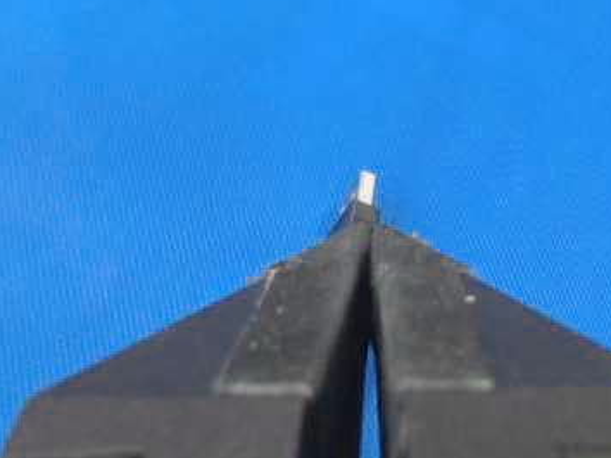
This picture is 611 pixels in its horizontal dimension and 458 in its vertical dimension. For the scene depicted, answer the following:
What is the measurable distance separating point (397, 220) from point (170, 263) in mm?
58

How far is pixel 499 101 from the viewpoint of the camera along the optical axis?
12.27 inches

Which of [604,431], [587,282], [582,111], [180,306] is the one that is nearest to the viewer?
[604,431]

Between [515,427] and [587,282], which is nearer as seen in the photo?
[515,427]

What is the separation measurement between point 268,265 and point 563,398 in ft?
0.57

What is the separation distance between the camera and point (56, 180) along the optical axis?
0.881 ft

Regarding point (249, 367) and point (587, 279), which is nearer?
point (249, 367)

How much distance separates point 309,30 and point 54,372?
0.13m

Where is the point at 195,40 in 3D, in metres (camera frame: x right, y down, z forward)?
(-0.029, -0.051, 0.304)

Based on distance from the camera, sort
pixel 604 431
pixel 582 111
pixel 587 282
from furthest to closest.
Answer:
pixel 582 111 → pixel 587 282 → pixel 604 431

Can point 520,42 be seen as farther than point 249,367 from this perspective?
Yes

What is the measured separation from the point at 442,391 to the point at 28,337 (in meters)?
0.16

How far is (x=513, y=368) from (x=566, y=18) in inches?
10.16

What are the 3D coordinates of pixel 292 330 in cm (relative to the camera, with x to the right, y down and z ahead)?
(-0.1, 1.0, 11.1)

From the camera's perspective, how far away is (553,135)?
0.31 m

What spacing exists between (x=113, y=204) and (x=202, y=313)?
0.512 feet

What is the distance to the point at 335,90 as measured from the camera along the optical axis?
0.991 ft

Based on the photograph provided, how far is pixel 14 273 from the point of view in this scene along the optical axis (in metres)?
0.25

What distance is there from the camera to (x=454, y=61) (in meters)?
0.32

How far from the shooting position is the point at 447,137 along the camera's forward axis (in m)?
0.30

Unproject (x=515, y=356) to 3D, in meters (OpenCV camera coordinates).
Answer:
(0.019, 0.012, 0.102)

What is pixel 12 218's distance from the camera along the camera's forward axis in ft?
0.85

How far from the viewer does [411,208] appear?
0.927ft
